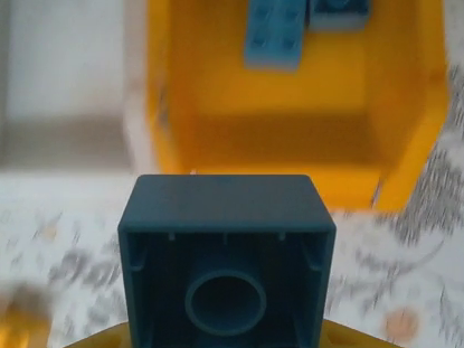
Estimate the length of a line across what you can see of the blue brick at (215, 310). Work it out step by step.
Actual size ≈ 3.0 cm
Edge pixels: (129, 310), (322, 310)
Size in the image = 322 - 129 = 193 px
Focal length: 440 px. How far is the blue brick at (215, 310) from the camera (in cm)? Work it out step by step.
Depth = focal length · actual size / size in the image = 440 · 3.0 / 193 = 6.8 cm
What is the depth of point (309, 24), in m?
0.254
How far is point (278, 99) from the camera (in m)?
0.257
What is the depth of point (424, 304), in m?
0.252
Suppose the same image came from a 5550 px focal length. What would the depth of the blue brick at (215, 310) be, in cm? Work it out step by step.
Depth = focal length · actual size / size in the image = 5550 · 3.0 / 193 = 86.3 cm
